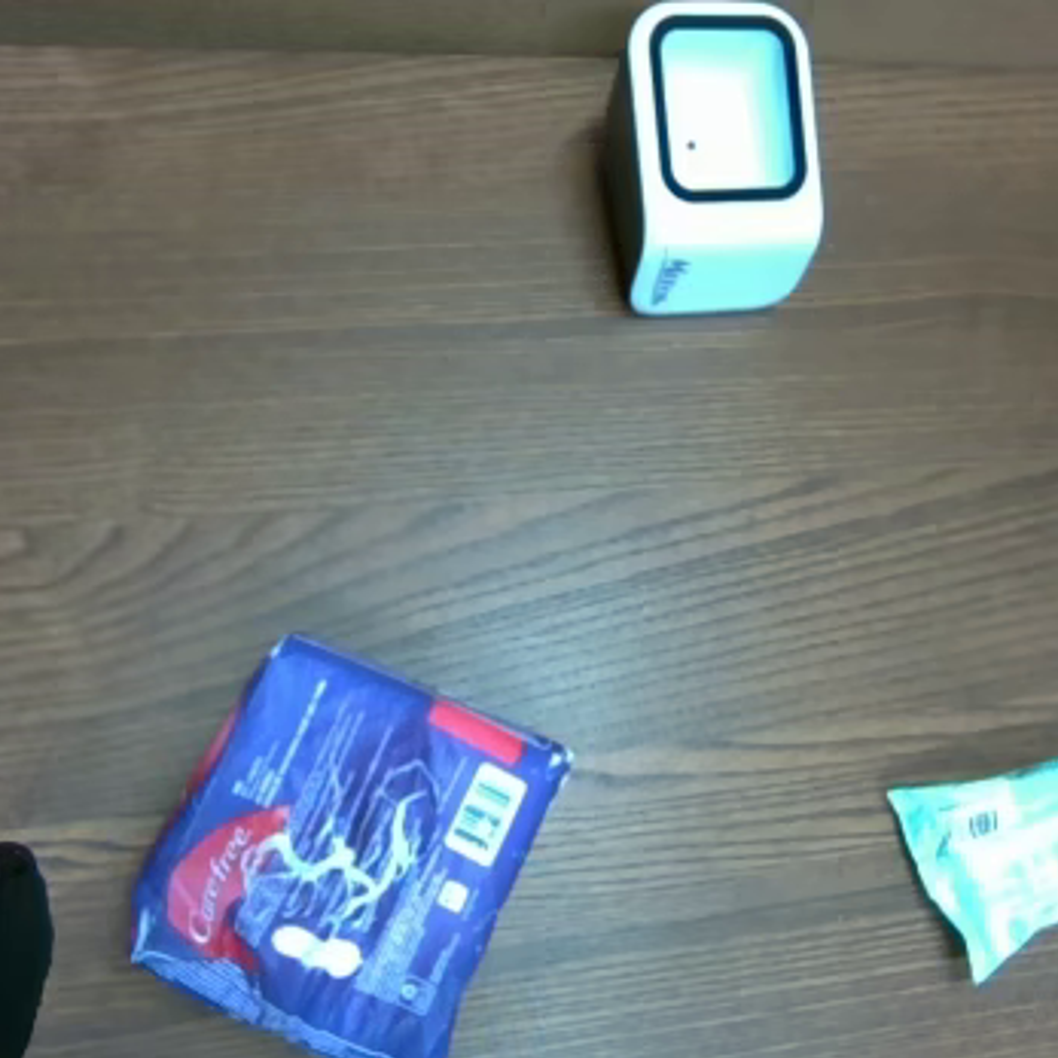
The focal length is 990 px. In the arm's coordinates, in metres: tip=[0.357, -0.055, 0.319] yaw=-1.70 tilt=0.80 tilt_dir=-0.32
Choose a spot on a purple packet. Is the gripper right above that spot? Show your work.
Purple packet: pixel (346, 839)
Going straight down, the gripper lands at: (400, 891)
Gap right in the image ≈ -0.019 m
Gap up in the image ≈ 0.017 m
Image right, in the arm's axes = (cos(yaw), sin(yaw)) = (cos(-1.70), sin(-1.70)) = (-0.129, -0.992)
Image up, in the arm's axes = (-sin(yaw), cos(yaw)) = (0.992, -0.129)
Move = gap right × image right + gap up × image up = -0.019 × (-0.129, -0.992) + 0.017 × (0.992, -0.129) = (0.019, 0.017) m
Goal = tip + move = (0.357, -0.055) + (0.019, 0.017) = (0.376, -0.038) m
Distance to move = √(0.019² + 0.017²) = 0.025 m
Lined up (within 0.02 m)? 0.025 ≥ 0.02, so no
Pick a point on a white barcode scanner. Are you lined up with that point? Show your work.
White barcode scanner: pixel (711, 169)
Going straight down, the gripper lands at: (400, 891)
Gap right in the image ≈ 0.124 m
Gap up in the image ≈ 0.312 m
Image right, in the arm's axes = (cos(yaw), sin(yaw)) = (cos(-1.70), sin(-1.70)) = (-0.129, -0.992)
Image up, in the arm's axes = (-sin(yaw), cos(yaw)) = (0.992, -0.129)
Move = gap right × image right + gap up × image up = 0.124 × (-0.129, -0.992) + 0.312 × (0.992, -0.129) = (0.294, -0.163) m
Goal = tip + move = (0.357, -0.055) + (0.294, -0.163) = (0.651, -0.218) m
Distance to move = √(0.294² + (-0.163)²) = 0.336 m
Lined up (within 0.02 m)? 0.336 ≥ 0.02, so no
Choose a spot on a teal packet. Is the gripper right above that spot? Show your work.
Teal packet: pixel (1016, 836)
Going straight down, the gripper lands at: (400, 891)
Gap right in the image ≈ 0.269 m
Gap up in the image ≈ 0.024 m
Image right, in the arm's axes = (cos(yaw), sin(yaw)) = (cos(-1.70), sin(-1.70)) = (-0.129, -0.992)
Image up, in the arm's axes = (-sin(yaw), cos(yaw)) = (0.992, -0.129)
Move = gap right × image right + gap up × image up = 0.269 × (-0.129, -0.992) + 0.024 × (0.992, -0.129) = (-0.011, -0.270) m
Goal = tip + move = (0.357, -0.055) + (-0.011, -0.270) = (0.346, -0.325) m
Distance to move = √((-0.011)² + (-0.270)²) = 0.270 m
Lined up (within 0.02 m)? 0.270 ≥ 0.02, so no
